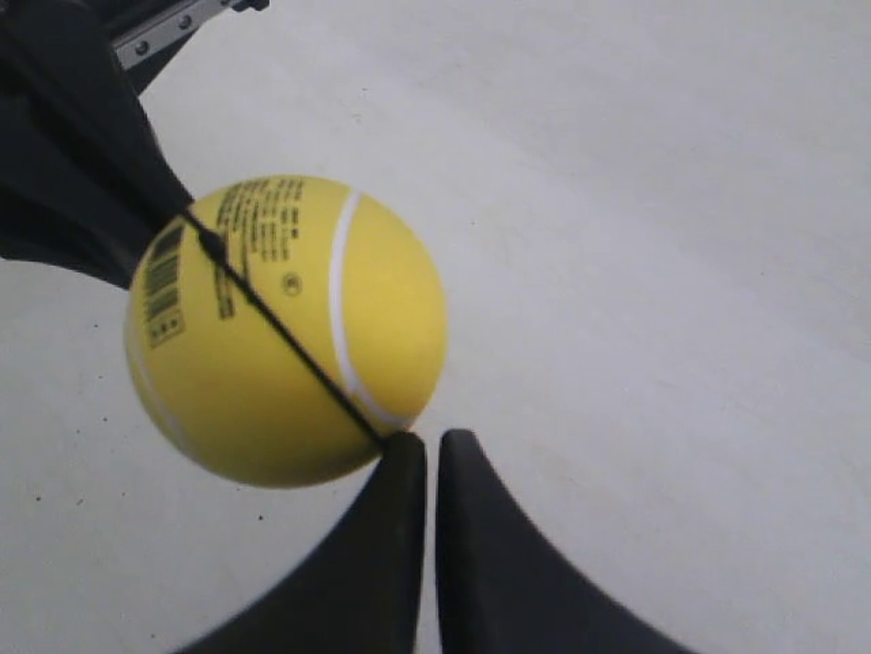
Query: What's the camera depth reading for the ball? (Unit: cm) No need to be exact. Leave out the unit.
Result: 11
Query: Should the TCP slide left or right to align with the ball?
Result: left
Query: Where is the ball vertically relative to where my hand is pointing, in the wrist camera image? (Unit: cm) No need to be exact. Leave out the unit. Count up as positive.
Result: 2
